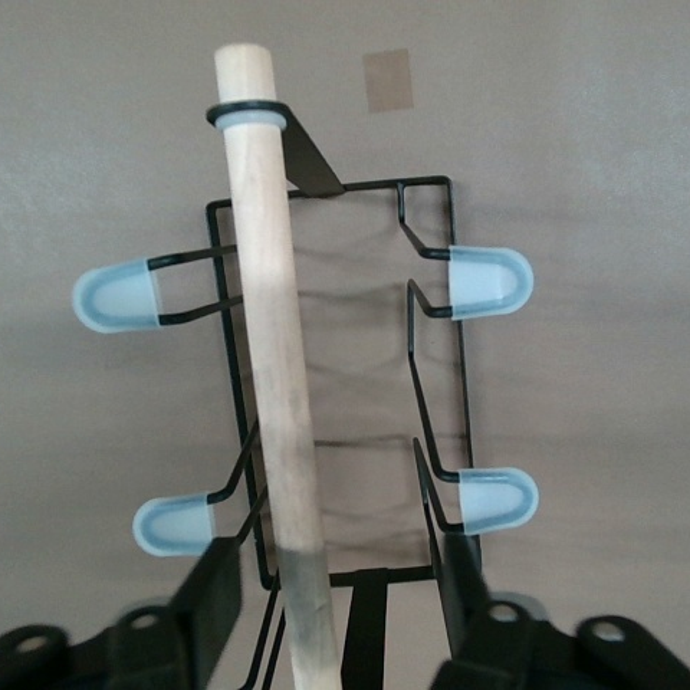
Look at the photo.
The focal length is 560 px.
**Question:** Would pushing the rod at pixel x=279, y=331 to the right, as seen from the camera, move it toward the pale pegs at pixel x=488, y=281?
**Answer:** yes

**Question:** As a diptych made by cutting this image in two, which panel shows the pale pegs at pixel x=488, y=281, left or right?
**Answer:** right

